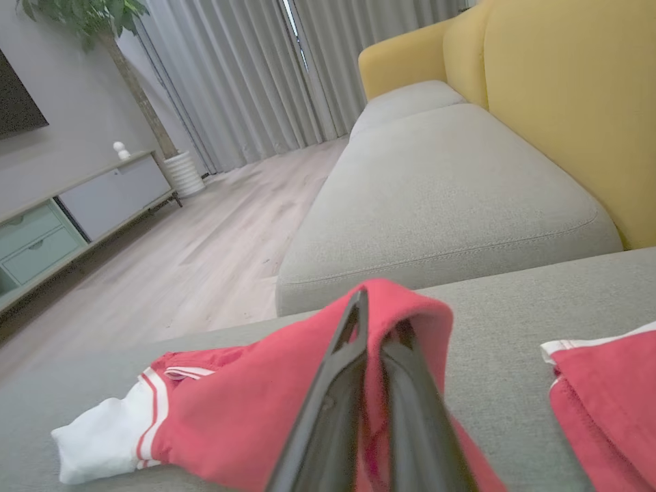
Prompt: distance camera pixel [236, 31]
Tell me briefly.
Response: Close to 331 centimetres.

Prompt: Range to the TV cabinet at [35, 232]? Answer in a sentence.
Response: The camera is 196 centimetres from the TV cabinet at [35, 232].

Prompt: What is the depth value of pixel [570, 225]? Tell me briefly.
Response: 44 centimetres.

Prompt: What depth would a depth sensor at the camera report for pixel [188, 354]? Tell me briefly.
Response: 38 centimetres or so.

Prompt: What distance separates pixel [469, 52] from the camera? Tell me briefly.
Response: Roughly 140 centimetres from the viewpoint.

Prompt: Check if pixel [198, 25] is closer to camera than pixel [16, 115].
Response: No.

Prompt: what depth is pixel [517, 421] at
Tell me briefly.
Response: 20 centimetres from the camera.

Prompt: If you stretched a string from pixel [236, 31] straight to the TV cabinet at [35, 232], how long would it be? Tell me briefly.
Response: Approximately 243 centimetres.

